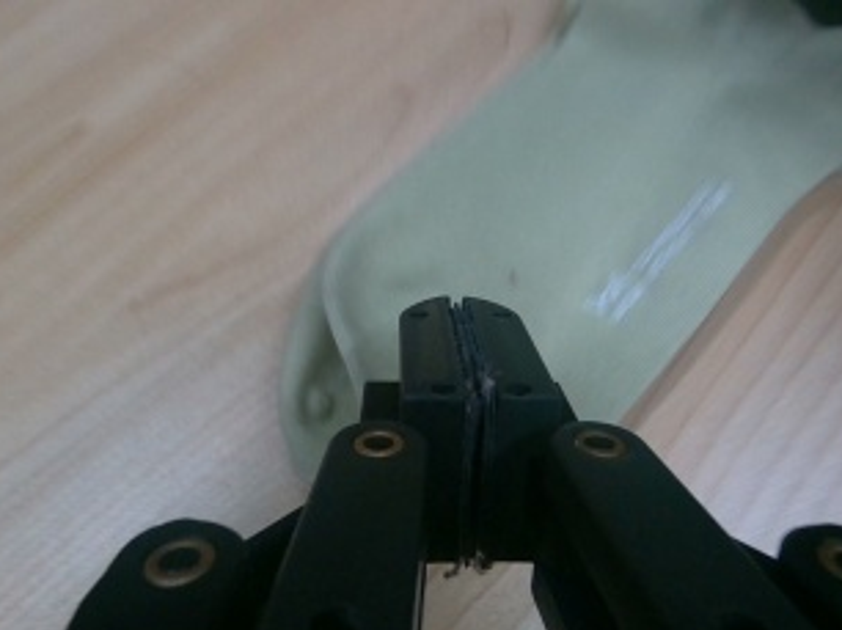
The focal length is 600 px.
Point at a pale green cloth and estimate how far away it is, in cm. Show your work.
Location: (587, 210)
Edges: (471, 118), (678, 342)
Size in the image = sqrt((678 - 471)^2 + (342 - 118)^2) = 305 px
True size ≈ 8.3 cm
Depth = focal length * true size / size in the image = 600 * 8.3 / 305 = 16.3 cm
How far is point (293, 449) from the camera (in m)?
0.138
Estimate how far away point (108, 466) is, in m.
0.138
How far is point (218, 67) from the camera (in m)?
0.181
